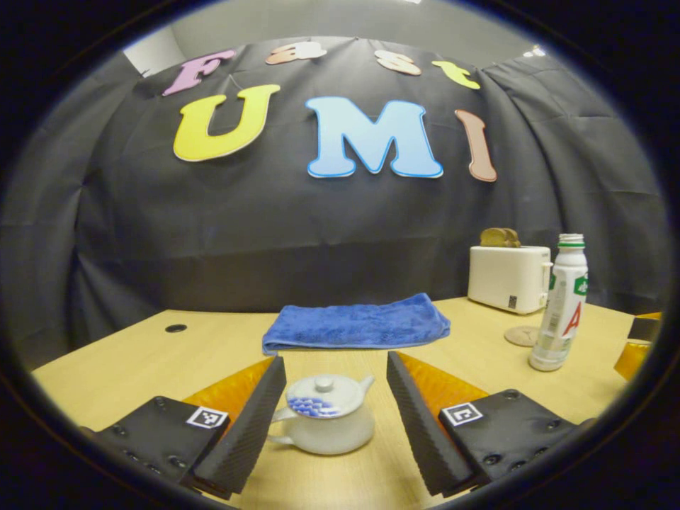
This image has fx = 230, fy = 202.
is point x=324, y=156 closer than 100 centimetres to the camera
yes
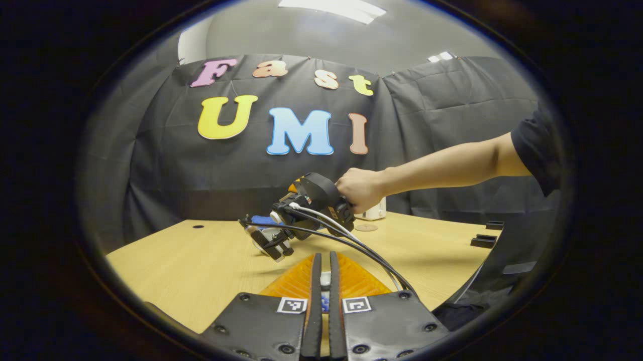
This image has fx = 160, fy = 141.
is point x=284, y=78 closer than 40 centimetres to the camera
no
